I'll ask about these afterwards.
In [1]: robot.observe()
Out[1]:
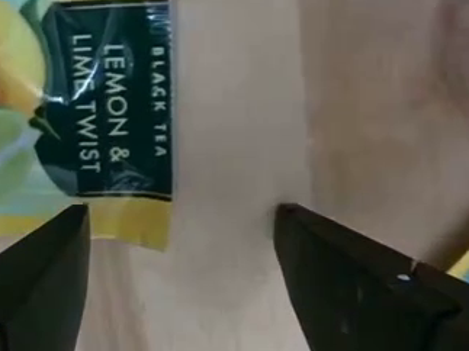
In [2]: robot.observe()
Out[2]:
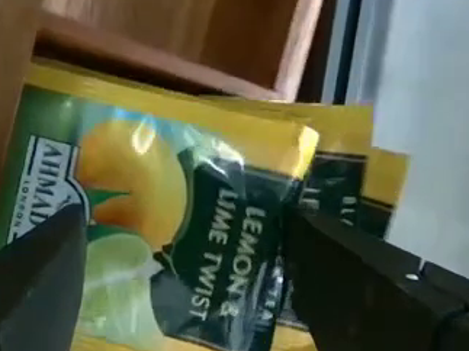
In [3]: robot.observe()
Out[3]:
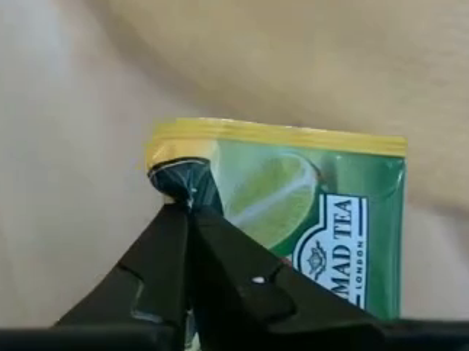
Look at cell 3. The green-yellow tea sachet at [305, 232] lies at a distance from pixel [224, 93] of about 63 mm.
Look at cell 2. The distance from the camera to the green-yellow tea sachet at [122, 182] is 107 mm.
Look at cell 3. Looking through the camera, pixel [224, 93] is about 163 mm away.
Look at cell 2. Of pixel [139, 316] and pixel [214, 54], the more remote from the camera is pixel [214, 54].
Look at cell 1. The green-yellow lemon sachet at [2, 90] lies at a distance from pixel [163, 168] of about 38 mm.
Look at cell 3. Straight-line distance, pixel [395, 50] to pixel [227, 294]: 123 mm.
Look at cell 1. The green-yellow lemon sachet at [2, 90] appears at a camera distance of 93 mm.
